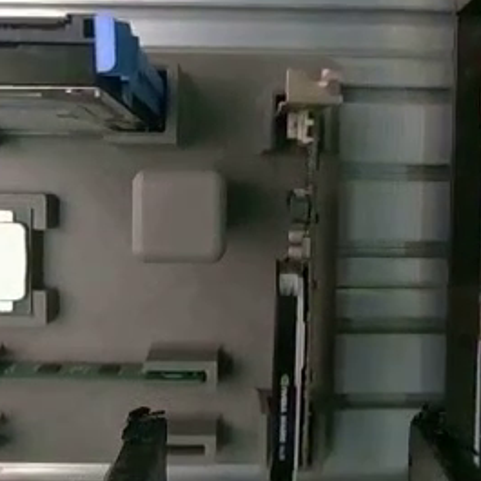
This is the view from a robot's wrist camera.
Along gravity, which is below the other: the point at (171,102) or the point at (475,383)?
the point at (475,383)
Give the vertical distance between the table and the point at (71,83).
6.2 inches
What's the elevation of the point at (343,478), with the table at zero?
0.0 inches
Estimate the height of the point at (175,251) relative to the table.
5.8 inches
